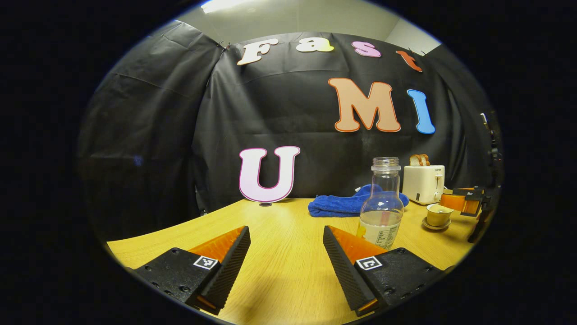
Question: Hey, which is nearer the camera, the spot at pixel (205, 172) or the spot at pixel (311, 194)? Tell me briefly.
Answer: The nearer one is the spot at pixel (311, 194).

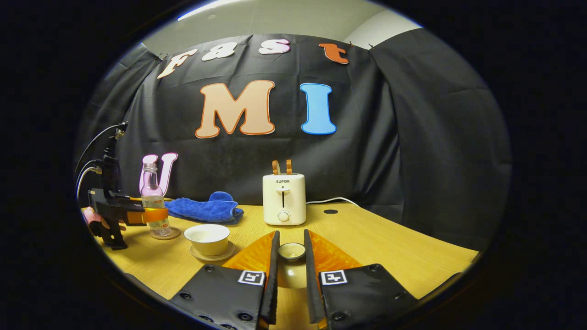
Question: Hey, which is nearer the camera, the spot at pixel (329, 115) or the spot at pixel (382, 238)? Tell me briefly.
Answer: The nearer one is the spot at pixel (382, 238).

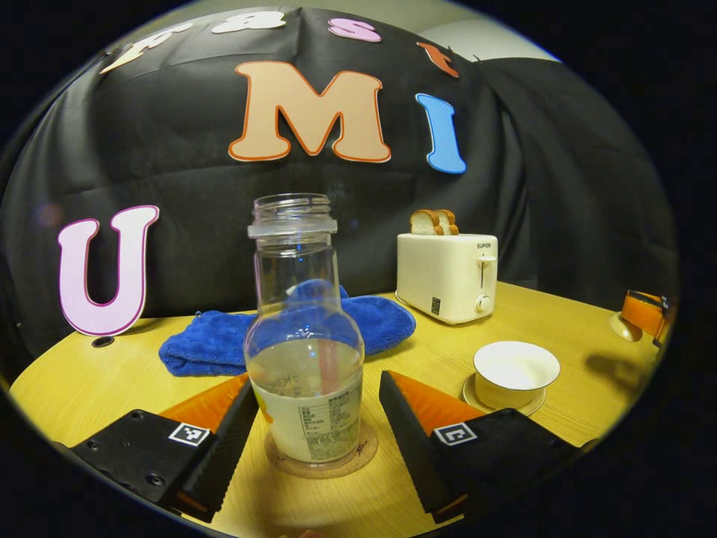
Question: Hey, which is nearer the camera, the spot at pixel (352, 112) or the spot at pixel (380, 353)? Tell me briefly.
Answer: The nearer one is the spot at pixel (380, 353).

